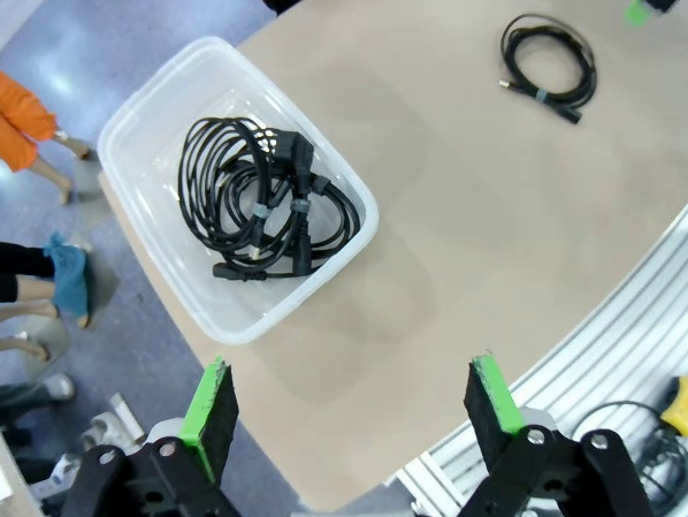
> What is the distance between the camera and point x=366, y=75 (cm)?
Somewhere near 52.3 cm.
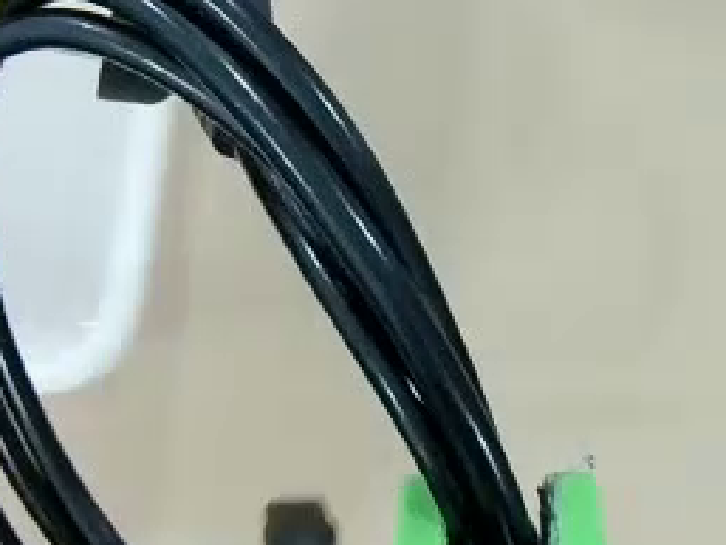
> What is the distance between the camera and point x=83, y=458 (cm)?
Somewhere near 45.5 cm.
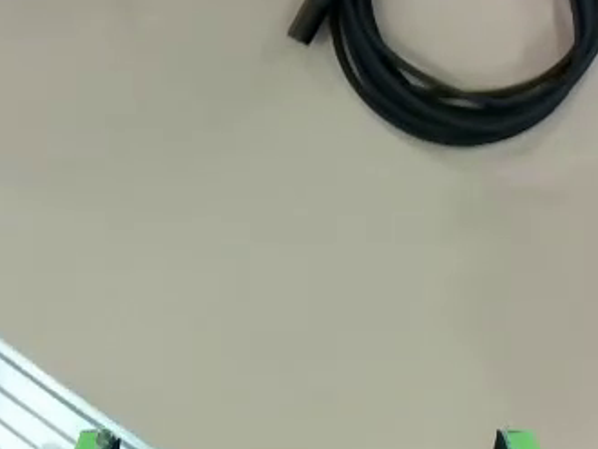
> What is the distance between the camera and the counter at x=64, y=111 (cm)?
Somewhere near 33.5 cm.
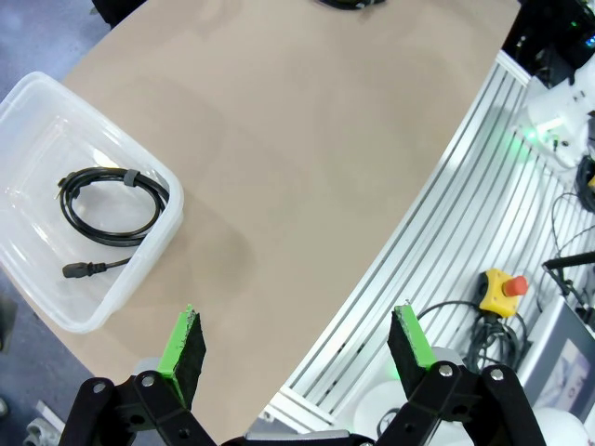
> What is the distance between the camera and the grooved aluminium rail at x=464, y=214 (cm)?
Somewhere near 63.5 cm.
